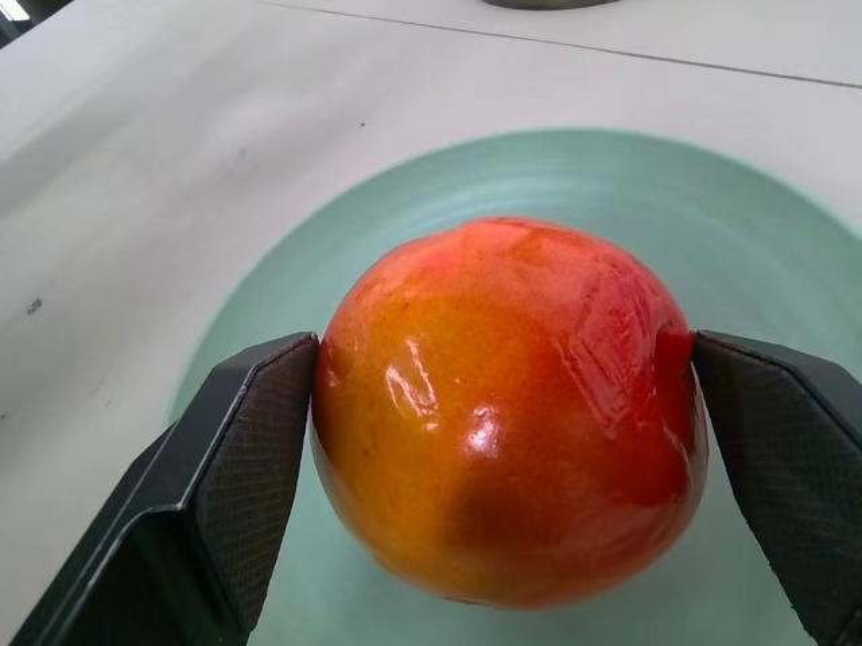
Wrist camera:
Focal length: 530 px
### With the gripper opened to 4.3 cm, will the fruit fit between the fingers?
no

